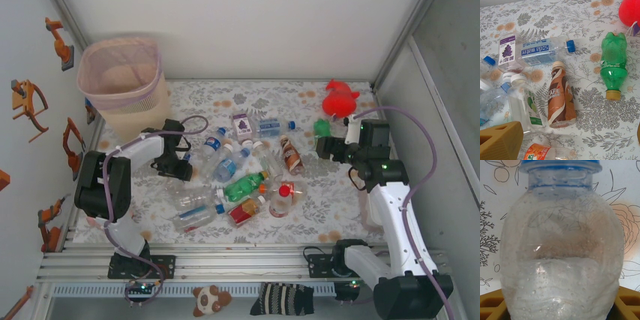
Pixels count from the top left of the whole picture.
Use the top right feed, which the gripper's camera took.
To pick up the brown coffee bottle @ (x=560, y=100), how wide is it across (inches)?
2.1 in or so.

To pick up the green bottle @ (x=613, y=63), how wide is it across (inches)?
2.1 in or so.

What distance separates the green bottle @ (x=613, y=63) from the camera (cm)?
Roughly 27.8 cm.

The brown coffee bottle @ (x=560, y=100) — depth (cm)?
Around 27.5 cm.

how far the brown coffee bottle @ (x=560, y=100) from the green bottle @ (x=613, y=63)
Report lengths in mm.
About 136 mm.

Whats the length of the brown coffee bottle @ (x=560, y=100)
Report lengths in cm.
My estimate is 16.3 cm.

